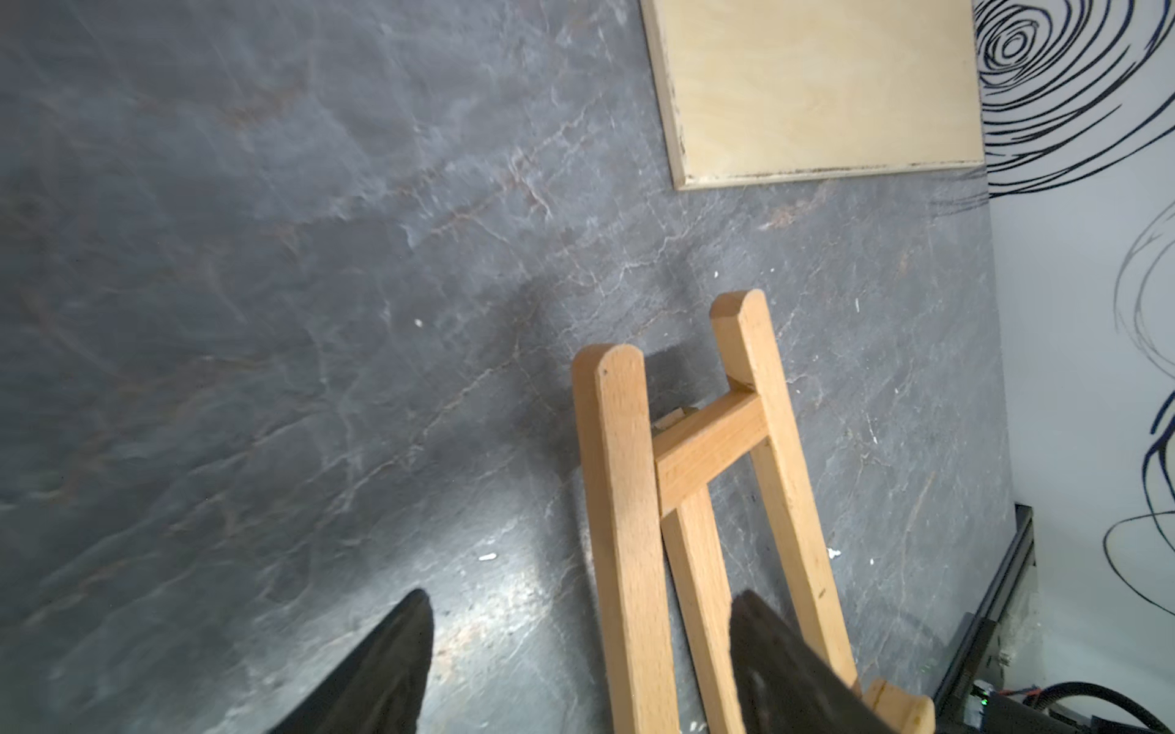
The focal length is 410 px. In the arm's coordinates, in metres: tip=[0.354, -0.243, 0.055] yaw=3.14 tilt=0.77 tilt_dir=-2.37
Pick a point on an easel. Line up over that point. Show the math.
Easel: pixel (646, 475)
Going straight down, the gripper lands at: (501, 542)
Gap right in the picture ≈ 0.033 m
Gap up in the picture ≈ 0.021 m
Picture right, in the arm's axes = (cos(yaw), sin(yaw)) = (cos(3.14), sin(3.14)) = (-1.000, 0.002)
Picture up, in the arm's axes = (-sin(yaw), cos(yaw)) = (-0.002, -1.000)
Move = gap right × picture right + gap up × picture up = 0.033 × (-1.000, 0.002) + 0.021 × (-0.002, -1.000) = (-0.033, -0.021) m
New position = tip + move = (0.354, -0.243) + (-0.033, -0.021) = (0.321, -0.264) m
Length of the move = √((-0.033)² + (-0.021)²) = 0.039 m
Already lined up (within 0.02 m)? 0.039 ≥ 0.02, so no
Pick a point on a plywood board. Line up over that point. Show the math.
Plywood board: pixel (797, 87)
Going straight down, the gripper lands at: (501, 542)
Gap right in the picture ≈ 0.167 m
Gap up in the picture ≈ 0.200 m
Picture right, in the arm's axes = (cos(yaw), sin(yaw)) = (cos(3.14), sin(3.14)) = (-1.000, 0.002)
Picture up, in the arm's axes = (-sin(yaw), cos(yaw)) = (-0.002, -1.000)
Move = gap right × picture right + gap up × picture up = 0.167 × (-1.000, 0.002) + 0.200 × (-0.002, -1.000) = (-0.167, -0.200) m
New position = tip + move = (0.354, -0.243) + (-0.167, -0.200) = (0.187, -0.443) m
Length of the move = √((-0.167)² + (-0.200)²) = 0.261 m
Already lined up (within 0.02 m)? 0.261 ≥ 0.02, so no
